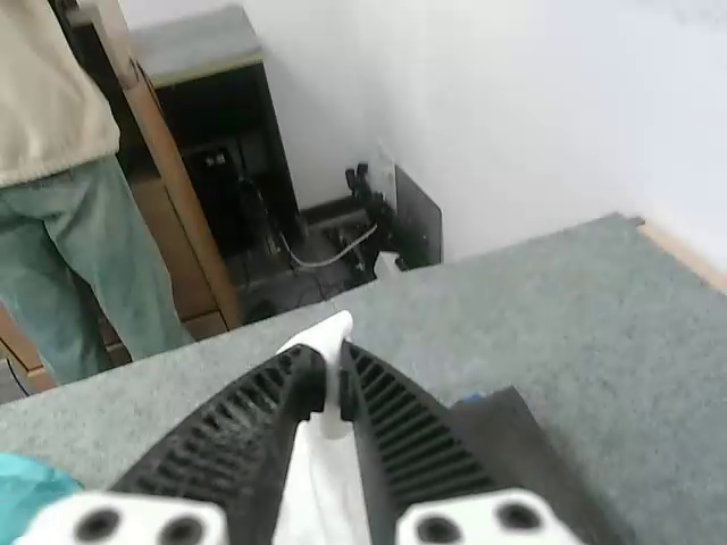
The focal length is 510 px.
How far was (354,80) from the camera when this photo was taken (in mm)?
1498

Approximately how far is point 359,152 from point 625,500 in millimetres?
1422

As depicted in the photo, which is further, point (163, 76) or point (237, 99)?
point (237, 99)

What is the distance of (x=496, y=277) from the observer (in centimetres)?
54.1

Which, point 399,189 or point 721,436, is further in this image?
point 399,189

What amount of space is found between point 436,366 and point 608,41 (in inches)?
16.05

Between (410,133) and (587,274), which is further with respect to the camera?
(410,133)

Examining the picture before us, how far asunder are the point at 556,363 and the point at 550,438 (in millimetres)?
72

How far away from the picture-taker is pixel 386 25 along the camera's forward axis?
1.145 m

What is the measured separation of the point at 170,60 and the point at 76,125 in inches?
21.10

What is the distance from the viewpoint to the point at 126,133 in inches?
40.47

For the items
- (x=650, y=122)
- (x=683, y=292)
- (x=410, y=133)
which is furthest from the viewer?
(x=410, y=133)

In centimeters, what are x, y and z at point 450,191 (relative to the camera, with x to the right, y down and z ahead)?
(20.0, -16.0, 110.5)

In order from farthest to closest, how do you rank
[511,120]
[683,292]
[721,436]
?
1. [511,120]
2. [683,292]
3. [721,436]

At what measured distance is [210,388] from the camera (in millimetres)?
507

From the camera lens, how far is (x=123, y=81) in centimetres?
97.5

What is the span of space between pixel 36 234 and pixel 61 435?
0.522 metres

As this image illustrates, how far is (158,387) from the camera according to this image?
521 millimetres

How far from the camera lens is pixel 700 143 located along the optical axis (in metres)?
0.504

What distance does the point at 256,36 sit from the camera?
1.319 metres

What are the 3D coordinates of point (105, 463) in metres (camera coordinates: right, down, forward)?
(-0.229, 0.180, 0.471)

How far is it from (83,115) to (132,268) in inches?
11.10

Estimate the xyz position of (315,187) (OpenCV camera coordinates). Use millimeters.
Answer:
(-141, -263, 1735)
